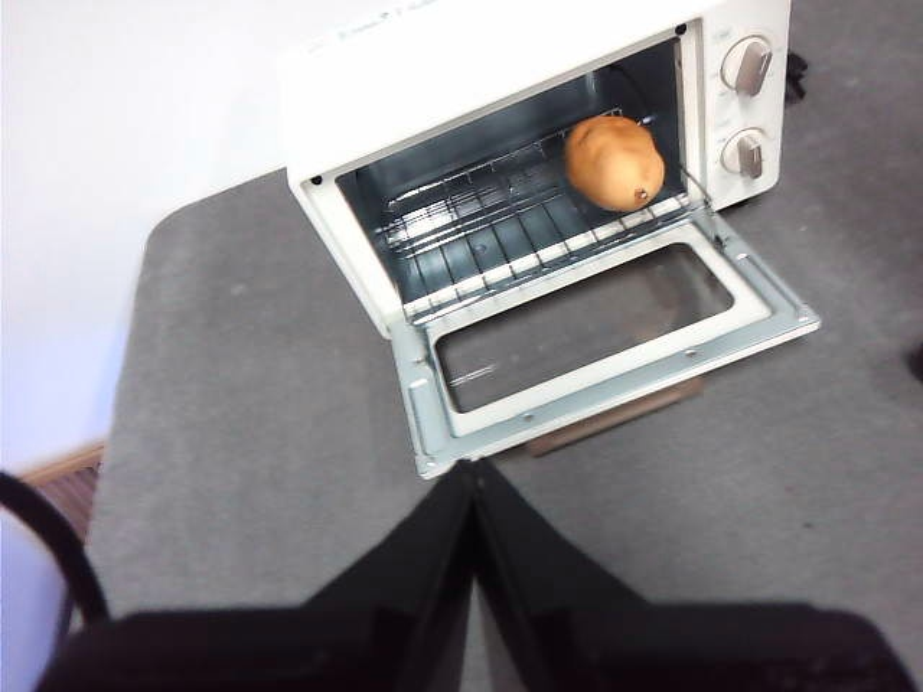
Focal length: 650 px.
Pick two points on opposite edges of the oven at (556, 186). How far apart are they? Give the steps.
Actual span ≈ 35.5 cm
Edges: (342, 268), (782, 100)
Span in pixels = √((782 − 342)² + (268 − 100)²) = 471 px
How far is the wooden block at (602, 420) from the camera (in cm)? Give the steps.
Actual span ≈ 14.0 cm
Edges: (528, 450), (702, 382)
Span in pixels = √((702 − 528)² + (450 − 382)²) = 187 px
Depth = focal length × actual span ÷ span in pixels = 650 × 14.0 ÷ 187 = 48.7 cm
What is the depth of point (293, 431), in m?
0.577
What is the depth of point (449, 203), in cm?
64.6
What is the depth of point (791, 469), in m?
0.431
